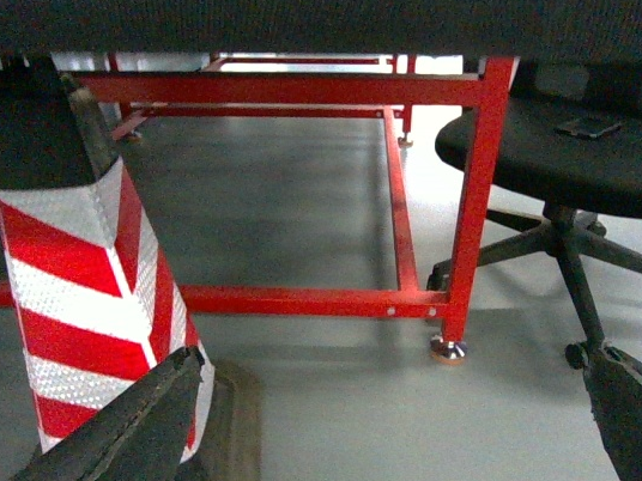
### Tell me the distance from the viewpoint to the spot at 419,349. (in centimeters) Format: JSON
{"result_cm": 102.6}

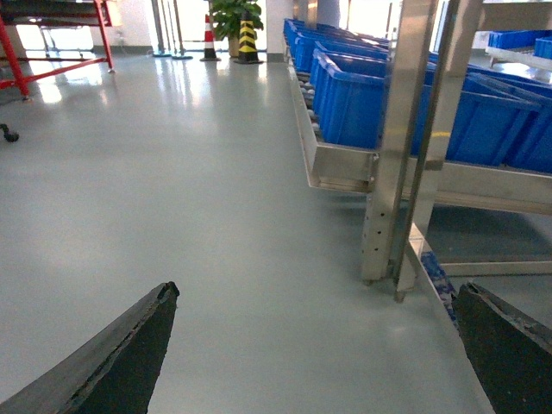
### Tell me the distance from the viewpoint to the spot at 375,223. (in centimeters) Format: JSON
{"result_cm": 79.5}

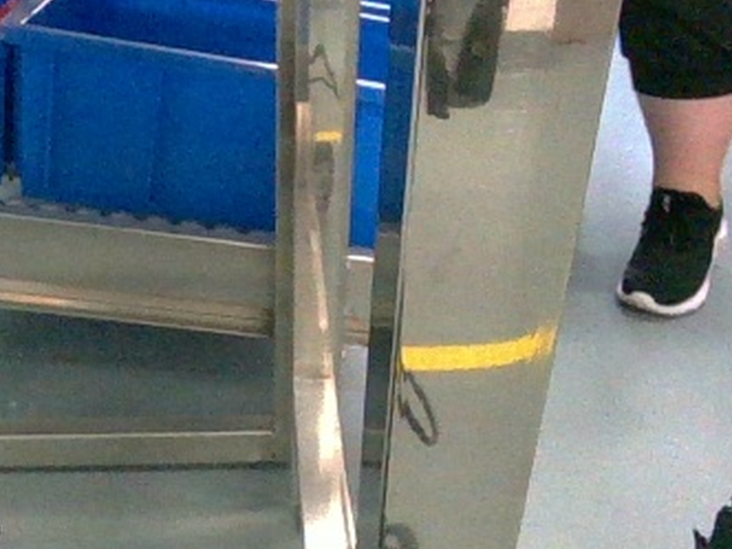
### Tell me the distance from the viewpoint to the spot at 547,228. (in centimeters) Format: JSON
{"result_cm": 19.9}

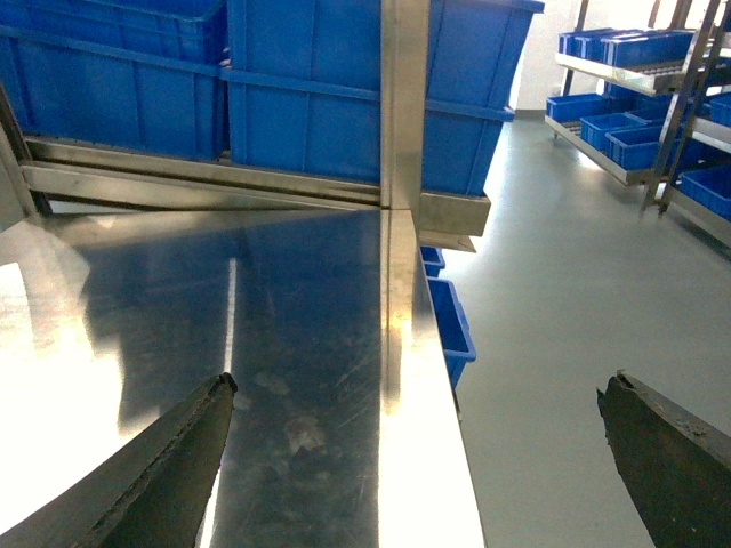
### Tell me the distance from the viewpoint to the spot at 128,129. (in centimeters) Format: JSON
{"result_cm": 82.1}

